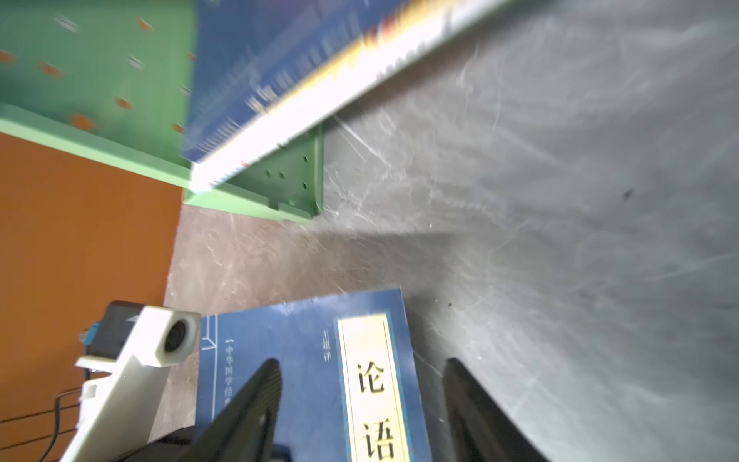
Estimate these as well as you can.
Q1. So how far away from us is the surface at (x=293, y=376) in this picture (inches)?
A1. It's about 5.9 inches away.

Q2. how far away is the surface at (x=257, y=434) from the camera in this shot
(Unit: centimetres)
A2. It's roughly 7.9 centimetres from the lens.

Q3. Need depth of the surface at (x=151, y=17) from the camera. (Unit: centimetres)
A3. Approximately 18.3 centimetres.

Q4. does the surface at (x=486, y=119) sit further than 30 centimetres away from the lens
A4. no

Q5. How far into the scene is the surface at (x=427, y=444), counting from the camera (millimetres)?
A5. I'd say 126 millimetres.

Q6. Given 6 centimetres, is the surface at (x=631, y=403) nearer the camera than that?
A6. no

